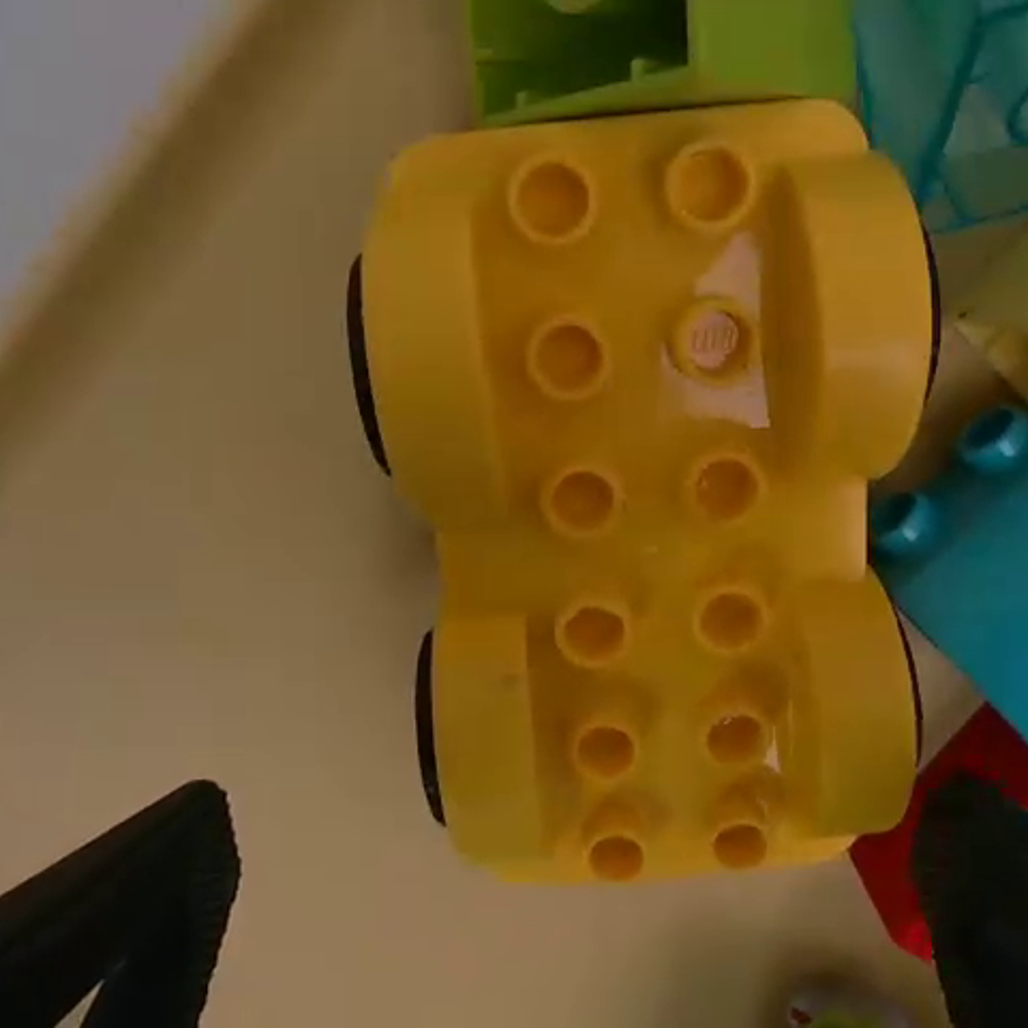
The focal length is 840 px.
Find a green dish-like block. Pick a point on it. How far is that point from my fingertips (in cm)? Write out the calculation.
Where the fingertips would meet: pixel (577, 825), depth ≈ 9.5 cm
Green dish-like block: pixel (551, 58), depth ≈ 9.0 cm
Ahead = object depth - fingertip depth = 9.0 - 9.5 = -0.5 cm
Right of the fingertips ≈ -0.3 cm
Down from the fingertips ≈ -8.4 cm
Straight-line distance = sqrt(ahead^2 + right^2 + down^2) = sqrt((-0.5)^2 + (-0.3)^2 + (-8.4)^2) = 8.4 cm
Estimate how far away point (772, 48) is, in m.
0.081
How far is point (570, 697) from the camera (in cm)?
8.8
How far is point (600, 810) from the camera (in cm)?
9.1
